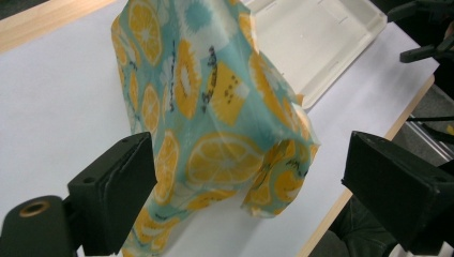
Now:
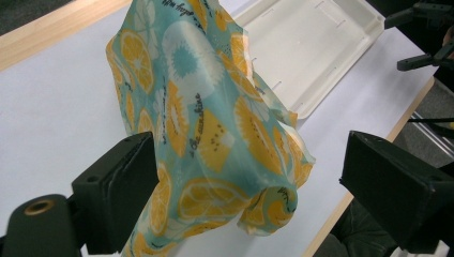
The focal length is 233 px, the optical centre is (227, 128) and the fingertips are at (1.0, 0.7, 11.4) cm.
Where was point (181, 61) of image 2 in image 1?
[194, 16]
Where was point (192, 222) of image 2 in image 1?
[199, 188]
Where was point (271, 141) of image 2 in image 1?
[282, 107]
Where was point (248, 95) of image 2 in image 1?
[259, 61]
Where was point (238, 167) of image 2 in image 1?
[252, 118]
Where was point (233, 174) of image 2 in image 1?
[248, 125]
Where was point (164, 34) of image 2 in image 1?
out of view
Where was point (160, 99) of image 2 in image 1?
[168, 68]
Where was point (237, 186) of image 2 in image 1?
[250, 140]
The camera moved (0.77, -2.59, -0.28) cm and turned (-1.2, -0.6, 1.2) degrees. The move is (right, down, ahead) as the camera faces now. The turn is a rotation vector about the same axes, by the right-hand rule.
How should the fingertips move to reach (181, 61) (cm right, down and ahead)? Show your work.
Match in image 1: (194, 16)
Lens distortion: small
Corrected for the turn = (194, 16) rotated by (1.2, 0.6, -1.2) degrees = (194, 11)
Disparity in y = 11 - 61 = -50 px
Pixels from centre = 11 - 128 = -117 px
Depth = (focal length * move down - pixels from centre * move ahead) / disparity = (233 * (-2.59) - (-117) * (-0.28)) / (-50) = (-603.47 - 32.76) / (-50) = -636.23 / (-50) = 12.7 cm
Right of the camera = (x - centre x) * depth / focal length = (181 - 227) * 12.7 / 233 = -2.5 cm
Down from the camera = (y - centre y) * depth / focal length = (61 - 128) * 12.7 / 233 = -3.7 cm
Offset = (right, down, depth) - fingertips = (-2.5, -3.7, 12.7) - (1.0, 0.7, 11.4) = (-3.5, -4.4, 1.3) cm
Between the fingers? no
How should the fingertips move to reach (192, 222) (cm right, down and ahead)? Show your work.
Match in image 1: (199, 188)
Lens distortion: small
Corrected for the turn = (199, 188) rotated by (1.2, 0.6, -1.2) degrees = (203, 183)
Disparity in y = 183 - 222 = -39 px
Pixels from centre = 183 - 128 = 55 px
Depth = (focal length * move down - pixels from centre * move ahead) / disparity = (233 * (-2.59) - 55 * (-0.28)) / (-39) = (-603.47 - (-15.4)) / (-39) = -588.07 / (-39) = 15.1 cm
Right of the camera = (x - centre x) * depth / focal length = (192 - 227) * 15.1 / 233 = -2.3 cm
Down from the camera = (y - centre y) * depth / focal length = (222 - 128) * 15.1 / 233 = 6.1 cm
Offset = (right, down, depth) - fingertips = (-2.3, 6.1, 15.1) - (1.0, 0.7, 11.4) = (-3.3, 5.4, 3.7) cm
Between the fingers? no
